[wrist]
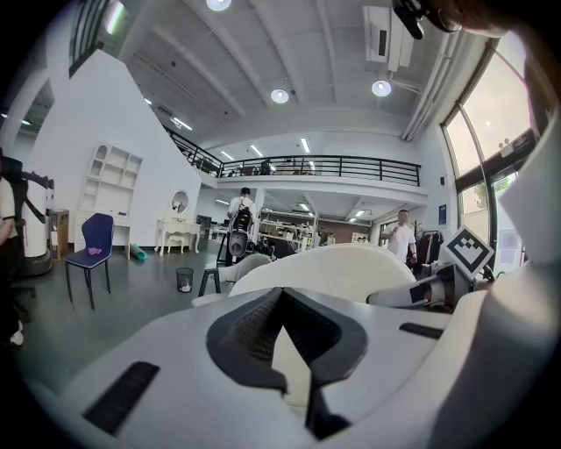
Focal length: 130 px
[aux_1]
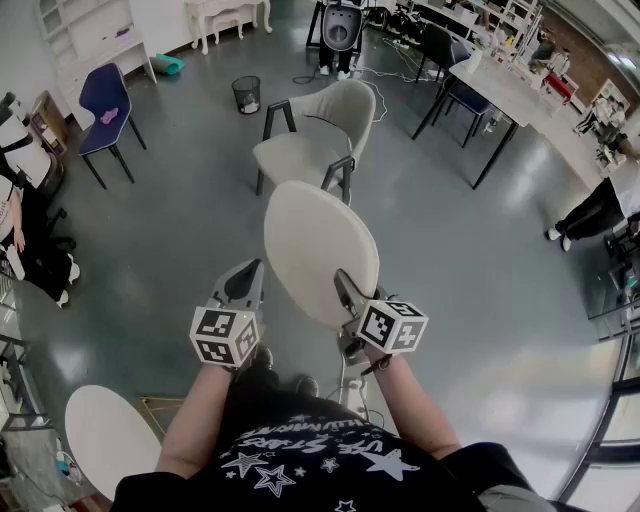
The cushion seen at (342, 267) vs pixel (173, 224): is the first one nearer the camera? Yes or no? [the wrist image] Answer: Yes
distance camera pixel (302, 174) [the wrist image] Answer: Approximately 14.5 ft
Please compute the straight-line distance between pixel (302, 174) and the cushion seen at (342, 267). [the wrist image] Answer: Approximately 15.3 ft
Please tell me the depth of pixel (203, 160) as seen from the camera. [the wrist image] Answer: Approximately 16.2 ft
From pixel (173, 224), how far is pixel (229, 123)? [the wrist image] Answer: Approximately 19.9 ft
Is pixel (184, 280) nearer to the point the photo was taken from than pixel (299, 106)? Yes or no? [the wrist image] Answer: Yes
